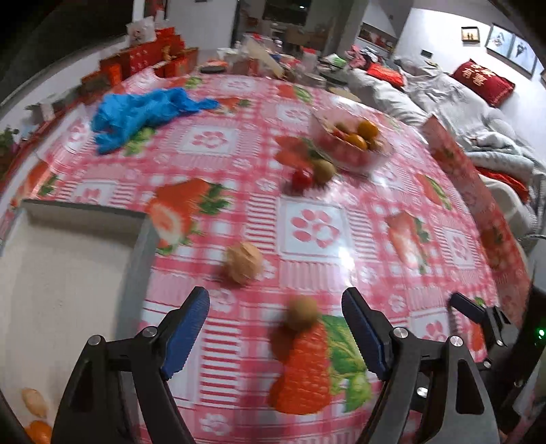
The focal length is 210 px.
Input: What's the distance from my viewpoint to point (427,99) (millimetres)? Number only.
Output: 1285
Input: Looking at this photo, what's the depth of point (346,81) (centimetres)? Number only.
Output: 57.4
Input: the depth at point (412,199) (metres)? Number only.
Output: 0.263
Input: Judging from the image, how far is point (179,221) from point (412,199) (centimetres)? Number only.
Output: 30.5
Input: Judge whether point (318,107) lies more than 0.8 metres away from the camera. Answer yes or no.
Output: No.
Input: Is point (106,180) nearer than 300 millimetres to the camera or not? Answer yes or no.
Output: Yes.
